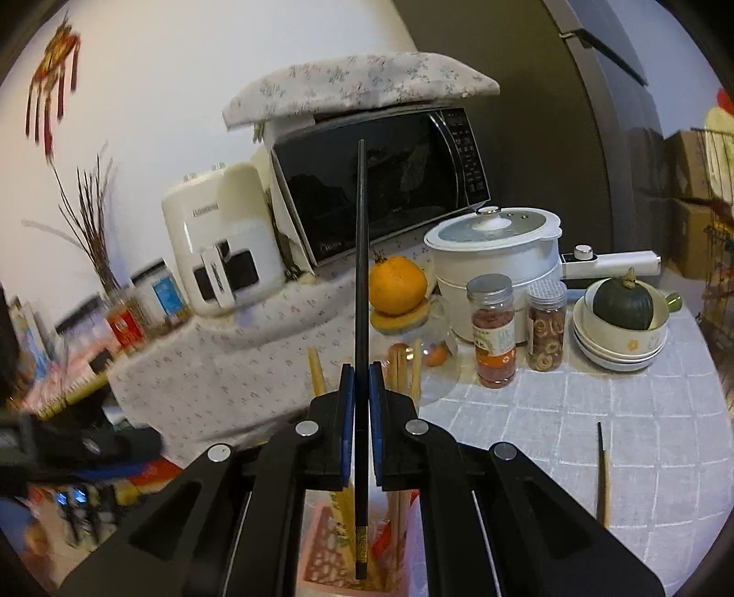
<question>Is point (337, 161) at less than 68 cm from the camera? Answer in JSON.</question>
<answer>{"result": true}</answer>
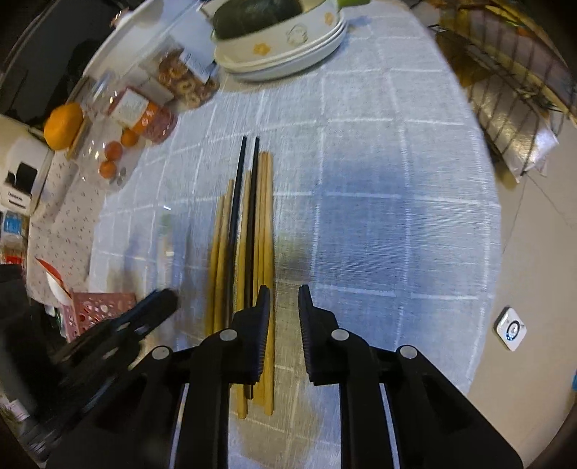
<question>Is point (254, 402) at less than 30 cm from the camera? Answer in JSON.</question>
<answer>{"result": true}</answer>
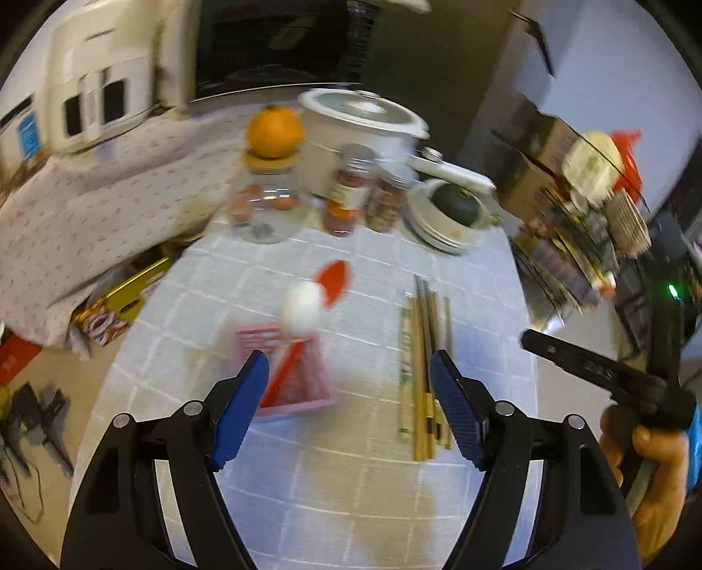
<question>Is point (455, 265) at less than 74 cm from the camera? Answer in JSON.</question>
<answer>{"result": true}</answer>
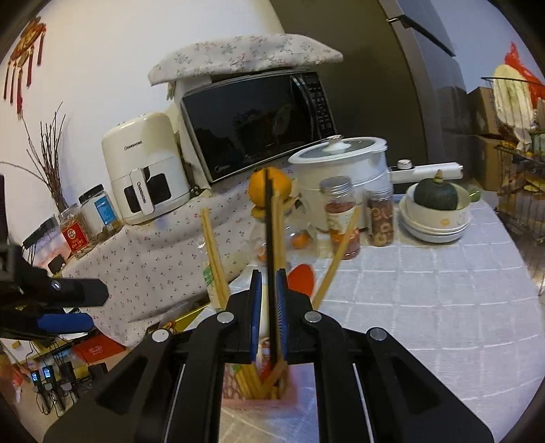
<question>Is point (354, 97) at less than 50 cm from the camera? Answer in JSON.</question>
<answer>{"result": false}</answer>
